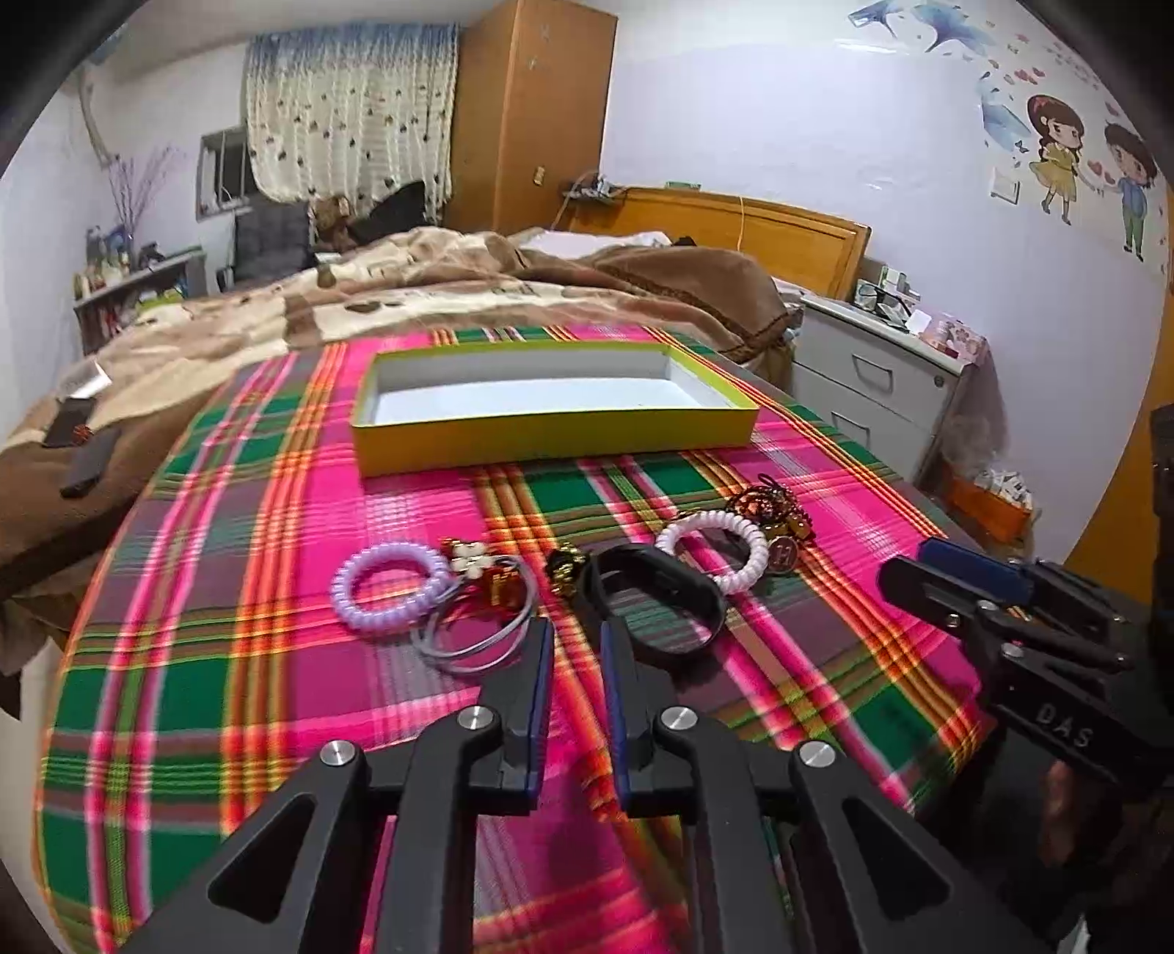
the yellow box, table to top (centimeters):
3.3
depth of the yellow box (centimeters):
34.1
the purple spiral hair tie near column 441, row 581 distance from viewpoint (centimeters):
18.0
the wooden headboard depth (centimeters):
107.6
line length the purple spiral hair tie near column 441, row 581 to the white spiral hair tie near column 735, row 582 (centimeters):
13.1
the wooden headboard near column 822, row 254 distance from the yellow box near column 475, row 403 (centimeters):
131.2
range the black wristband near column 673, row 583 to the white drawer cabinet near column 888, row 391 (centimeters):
89.8
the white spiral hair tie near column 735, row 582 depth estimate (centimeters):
19.8
